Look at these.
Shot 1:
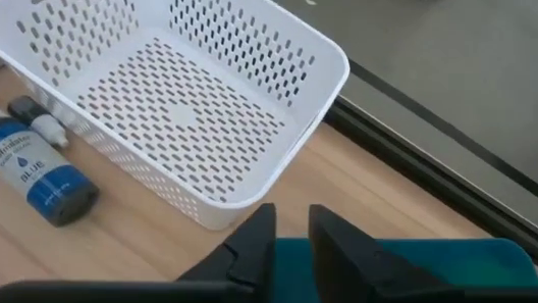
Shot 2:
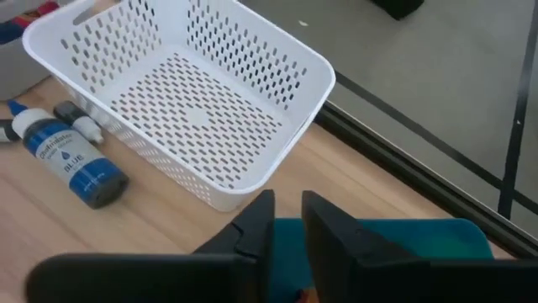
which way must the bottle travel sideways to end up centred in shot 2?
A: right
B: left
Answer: A
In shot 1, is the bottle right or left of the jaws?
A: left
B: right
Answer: A
